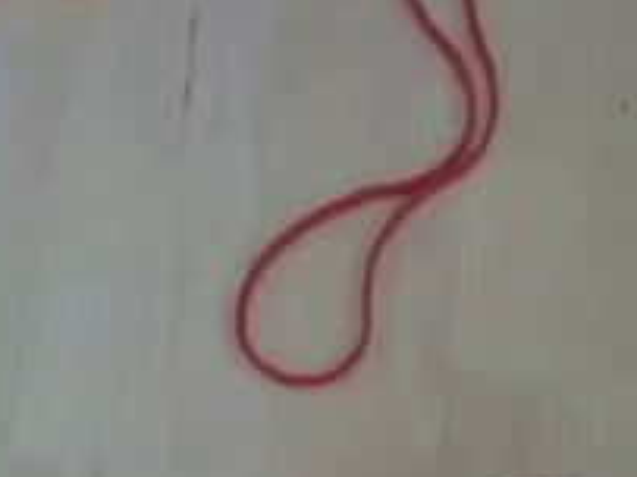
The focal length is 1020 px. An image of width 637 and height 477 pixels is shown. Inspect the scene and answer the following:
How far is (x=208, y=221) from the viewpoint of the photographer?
0.233 meters

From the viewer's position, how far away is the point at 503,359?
0.723ft

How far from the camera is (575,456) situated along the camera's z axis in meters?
0.213

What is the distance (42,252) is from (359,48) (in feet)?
0.282

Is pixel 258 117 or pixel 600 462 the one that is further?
pixel 258 117

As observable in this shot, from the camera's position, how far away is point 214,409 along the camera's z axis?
22.0 cm

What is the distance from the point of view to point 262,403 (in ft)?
0.720

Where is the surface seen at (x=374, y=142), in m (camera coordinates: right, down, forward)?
(0.013, -0.021, 0.238)

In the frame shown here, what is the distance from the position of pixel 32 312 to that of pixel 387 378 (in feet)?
0.258

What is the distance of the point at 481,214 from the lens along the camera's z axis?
0.759ft

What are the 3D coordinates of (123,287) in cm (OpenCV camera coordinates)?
(-4.2, 1.1, 22.9)

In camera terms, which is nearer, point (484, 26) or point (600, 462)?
point (600, 462)

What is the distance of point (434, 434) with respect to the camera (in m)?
0.216

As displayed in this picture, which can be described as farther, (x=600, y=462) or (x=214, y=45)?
(x=214, y=45)

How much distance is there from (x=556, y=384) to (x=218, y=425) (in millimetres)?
74

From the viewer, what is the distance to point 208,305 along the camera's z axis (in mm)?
227

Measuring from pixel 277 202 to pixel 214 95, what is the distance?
3.0cm
